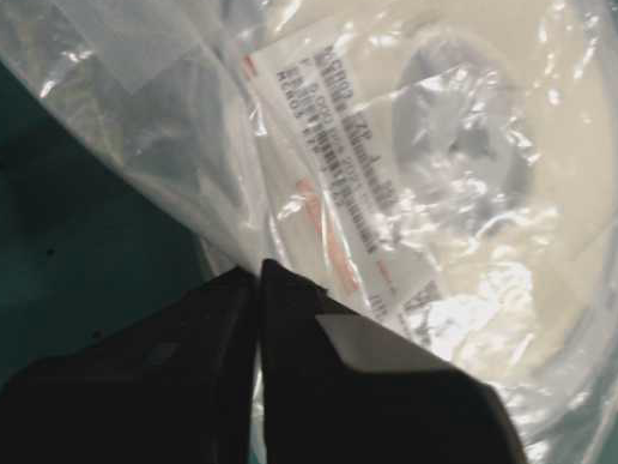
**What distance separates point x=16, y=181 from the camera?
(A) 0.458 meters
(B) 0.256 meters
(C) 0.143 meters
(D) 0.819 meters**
C

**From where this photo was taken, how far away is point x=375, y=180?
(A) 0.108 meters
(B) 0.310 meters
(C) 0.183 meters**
C

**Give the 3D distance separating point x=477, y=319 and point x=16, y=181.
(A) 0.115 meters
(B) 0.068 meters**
A

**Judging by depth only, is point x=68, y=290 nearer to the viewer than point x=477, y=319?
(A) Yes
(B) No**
A

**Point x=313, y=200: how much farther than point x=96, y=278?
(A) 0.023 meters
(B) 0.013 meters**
A

